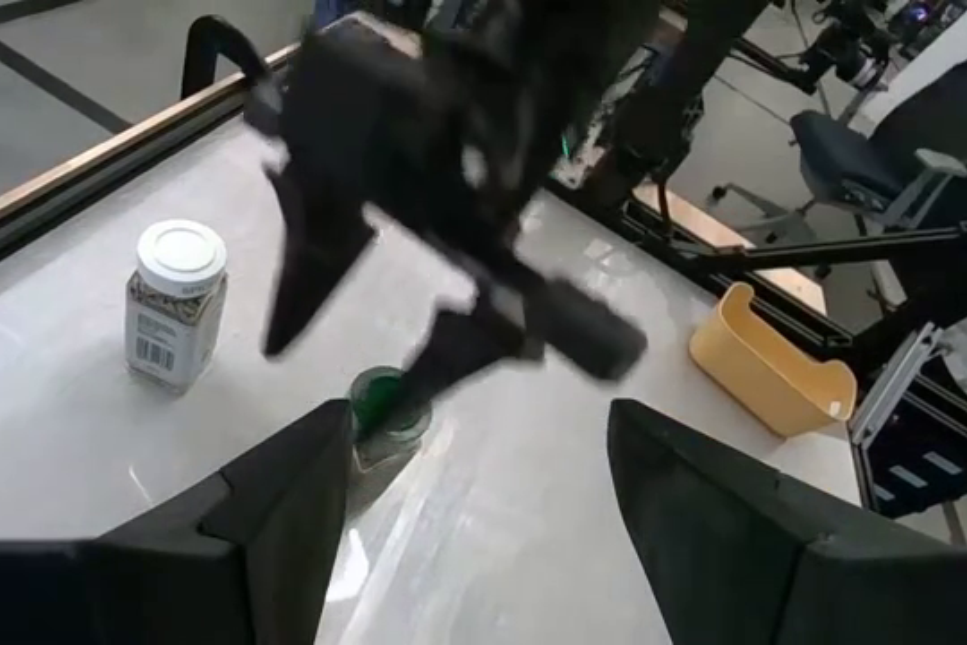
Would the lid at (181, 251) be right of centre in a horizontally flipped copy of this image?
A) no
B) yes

B

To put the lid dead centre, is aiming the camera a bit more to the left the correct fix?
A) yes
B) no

A

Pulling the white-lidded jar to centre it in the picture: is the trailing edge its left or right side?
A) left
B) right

A

